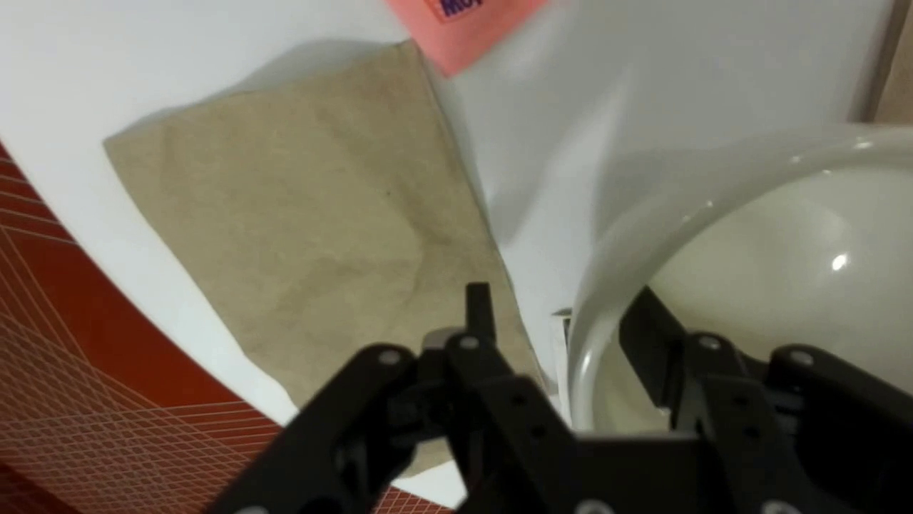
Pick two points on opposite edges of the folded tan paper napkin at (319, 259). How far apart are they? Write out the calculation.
Real size ≈ 10.2 cm
Edge pixels: (210, 302), (477, 198)
Apparent size = √((477 − 210)² + (302 − 198)²) = 287 px
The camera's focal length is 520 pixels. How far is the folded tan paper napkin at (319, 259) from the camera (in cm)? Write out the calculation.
Depth = focal length × real size ÷ apparent size = 520 × 10.2 ÷ 287 = 18.5 cm
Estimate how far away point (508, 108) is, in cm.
16.1
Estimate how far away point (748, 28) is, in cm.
15.2
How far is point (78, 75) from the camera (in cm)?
14.1
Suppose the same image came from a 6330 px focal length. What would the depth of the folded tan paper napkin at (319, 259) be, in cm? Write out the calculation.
Depth = focal length × real size ÷ apparent size = 6330 × 10.2 ÷ 287 = 225.0 cm
